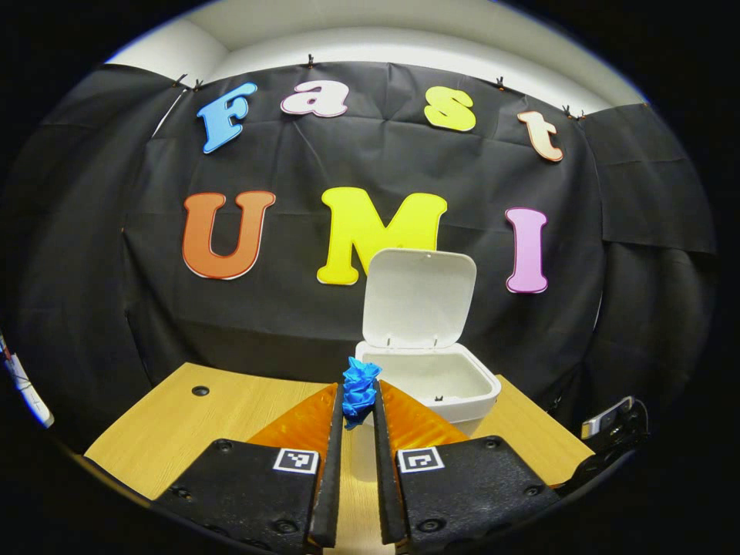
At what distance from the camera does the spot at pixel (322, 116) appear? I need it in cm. roughly 58.8 cm
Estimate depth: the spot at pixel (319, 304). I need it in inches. roughly 24.8 in
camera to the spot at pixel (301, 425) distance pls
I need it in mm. roughly 85 mm
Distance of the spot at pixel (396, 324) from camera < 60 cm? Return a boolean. true
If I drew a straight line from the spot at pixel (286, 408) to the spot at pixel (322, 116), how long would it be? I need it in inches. roughly 36.1 in
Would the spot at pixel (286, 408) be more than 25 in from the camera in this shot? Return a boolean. false
